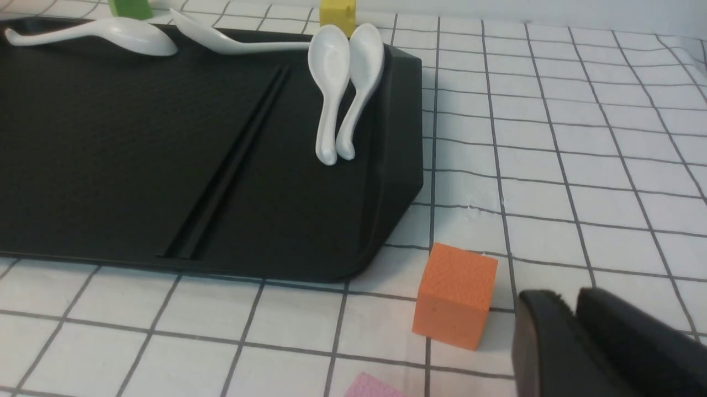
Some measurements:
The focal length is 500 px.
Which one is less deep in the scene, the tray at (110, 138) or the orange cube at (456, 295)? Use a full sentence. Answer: From the camera's viewpoint, the closer of the tray at (110, 138) and the orange cube at (456, 295) is the orange cube.
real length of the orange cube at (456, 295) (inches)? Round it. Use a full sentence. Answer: The span of the orange cube at (456, 295) along its longest direction is 2 in.
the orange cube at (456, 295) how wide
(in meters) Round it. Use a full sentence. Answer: The physical width of the orange cube at (456, 295) comes out to 0.03 m.
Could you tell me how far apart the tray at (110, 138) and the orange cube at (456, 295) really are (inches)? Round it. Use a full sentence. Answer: A string stretched from the tray at (110, 138) to the orange cube at (456, 295) would measure 11 in.
